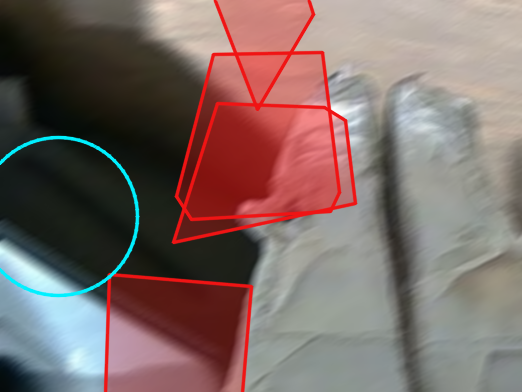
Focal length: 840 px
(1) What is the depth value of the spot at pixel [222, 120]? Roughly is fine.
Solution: about 64 centimetres
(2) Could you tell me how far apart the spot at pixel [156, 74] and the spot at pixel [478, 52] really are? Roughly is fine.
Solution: about 23 centimetres
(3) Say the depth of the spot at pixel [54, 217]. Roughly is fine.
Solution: about 43 centimetres
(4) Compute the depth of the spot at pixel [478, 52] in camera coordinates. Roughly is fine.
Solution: about 57 centimetres
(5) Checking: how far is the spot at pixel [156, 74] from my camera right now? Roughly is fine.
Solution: about 63 centimetres
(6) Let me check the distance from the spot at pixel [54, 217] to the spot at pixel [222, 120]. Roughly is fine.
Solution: about 23 centimetres
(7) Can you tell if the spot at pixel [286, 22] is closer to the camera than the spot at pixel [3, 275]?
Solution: nope
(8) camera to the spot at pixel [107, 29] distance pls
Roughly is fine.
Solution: about 61 centimetres
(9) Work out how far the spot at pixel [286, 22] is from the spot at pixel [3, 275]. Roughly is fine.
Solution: about 27 centimetres
